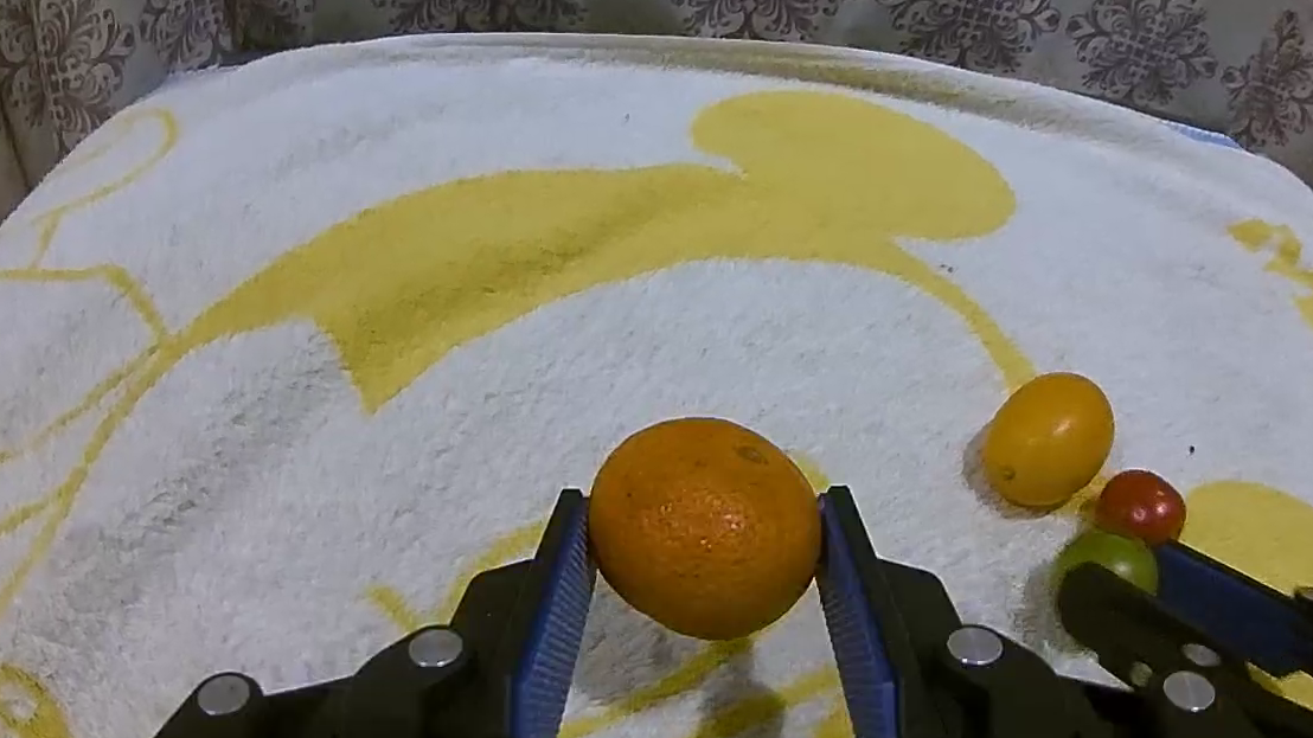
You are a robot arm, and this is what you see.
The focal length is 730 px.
In pixel coordinates, is x of the orange at pixel column 702, row 515 minus x of the green fruit at pixel column 1116, row 553 positive or negative? Answer in JSON. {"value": "negative"}
If a scanner bar swept this photo starting at its right side, which would it pass over sooner, the green fruit at pixel column 1116, row 553 or the orange at pixel column 702, row 515? Answer in JSON. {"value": "the green fruit"}
